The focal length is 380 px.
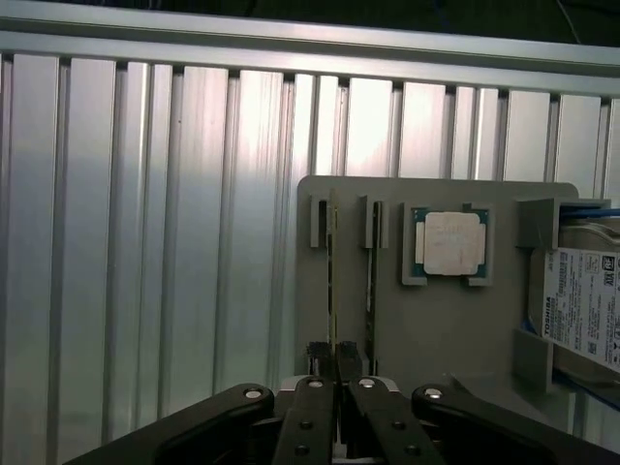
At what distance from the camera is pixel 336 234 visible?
268mm

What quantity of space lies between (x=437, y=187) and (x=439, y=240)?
0.041 metres

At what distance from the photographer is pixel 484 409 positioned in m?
0.094

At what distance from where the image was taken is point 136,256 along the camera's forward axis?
0.275 m

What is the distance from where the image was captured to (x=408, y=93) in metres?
0.279

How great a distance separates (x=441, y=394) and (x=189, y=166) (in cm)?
23.2

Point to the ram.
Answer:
[332,263]

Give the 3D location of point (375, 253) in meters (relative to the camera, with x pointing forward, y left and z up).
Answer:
(0.249, -0.043, -0.010)

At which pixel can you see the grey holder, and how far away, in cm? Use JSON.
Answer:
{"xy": [436, 328], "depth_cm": 27.5}

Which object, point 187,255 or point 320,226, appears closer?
point 320,226

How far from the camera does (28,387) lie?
0.275 meters

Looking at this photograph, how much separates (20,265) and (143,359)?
11.1 centimetres

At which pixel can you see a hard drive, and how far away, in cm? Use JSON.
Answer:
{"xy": [585, 310], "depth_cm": 21.8}

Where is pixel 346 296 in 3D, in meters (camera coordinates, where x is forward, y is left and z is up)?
(0.272, -0.027, -0.042)

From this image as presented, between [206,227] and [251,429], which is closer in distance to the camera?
[251,429]

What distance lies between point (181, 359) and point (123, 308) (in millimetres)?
56

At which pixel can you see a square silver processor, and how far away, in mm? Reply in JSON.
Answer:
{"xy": [452, 242], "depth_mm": 261}

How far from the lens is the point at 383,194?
0.272m

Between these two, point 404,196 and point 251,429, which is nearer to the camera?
point 251,429

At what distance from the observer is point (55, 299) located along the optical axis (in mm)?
274

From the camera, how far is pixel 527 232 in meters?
0.265
